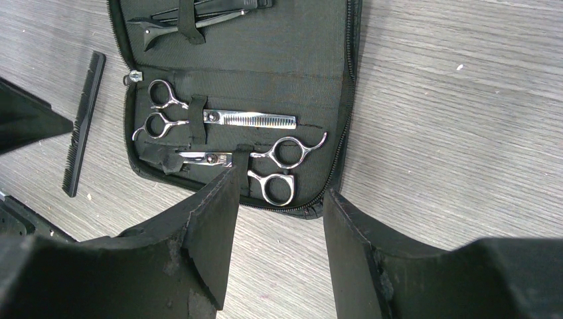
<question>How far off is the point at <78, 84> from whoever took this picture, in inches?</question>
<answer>12.4 in.</answer>
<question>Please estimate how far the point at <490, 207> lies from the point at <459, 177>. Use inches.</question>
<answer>1.0 in.</answer>
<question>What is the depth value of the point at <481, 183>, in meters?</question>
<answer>0.183 m.</answer>
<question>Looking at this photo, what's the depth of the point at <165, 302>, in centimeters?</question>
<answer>6.4 cm.</answer>
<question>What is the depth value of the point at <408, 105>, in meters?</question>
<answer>0.194 m.</answer>
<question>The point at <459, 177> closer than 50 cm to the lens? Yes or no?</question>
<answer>Yes.</answer>
